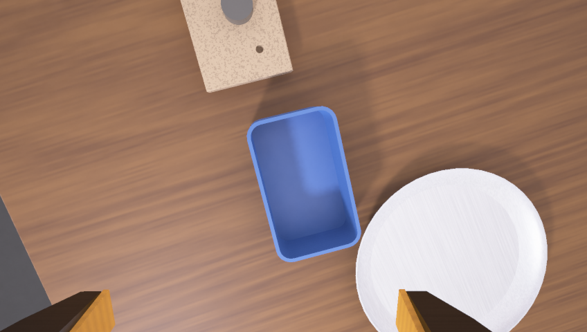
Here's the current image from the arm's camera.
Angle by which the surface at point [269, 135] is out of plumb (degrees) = 90
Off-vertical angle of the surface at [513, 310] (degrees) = 51
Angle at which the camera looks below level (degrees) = 80
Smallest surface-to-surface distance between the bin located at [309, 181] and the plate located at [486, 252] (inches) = 0.4
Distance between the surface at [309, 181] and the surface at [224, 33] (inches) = 4.2
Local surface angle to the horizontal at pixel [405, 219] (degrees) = 0
